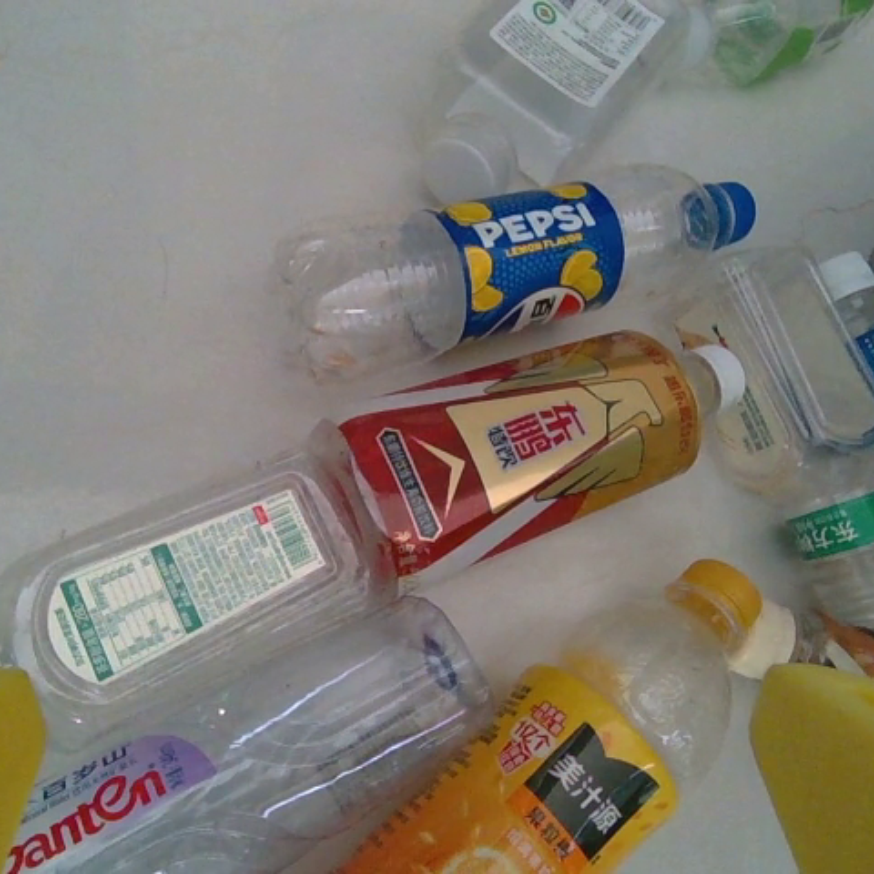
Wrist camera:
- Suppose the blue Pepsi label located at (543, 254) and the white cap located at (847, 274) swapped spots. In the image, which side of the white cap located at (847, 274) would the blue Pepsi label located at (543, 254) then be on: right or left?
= right
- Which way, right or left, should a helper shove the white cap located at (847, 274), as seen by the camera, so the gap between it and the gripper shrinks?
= left
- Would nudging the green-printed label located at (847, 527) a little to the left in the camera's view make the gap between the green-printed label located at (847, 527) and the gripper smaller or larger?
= smaller
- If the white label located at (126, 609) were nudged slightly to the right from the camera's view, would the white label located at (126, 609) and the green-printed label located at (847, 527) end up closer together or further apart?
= closer together
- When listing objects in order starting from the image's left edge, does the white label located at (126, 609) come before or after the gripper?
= before
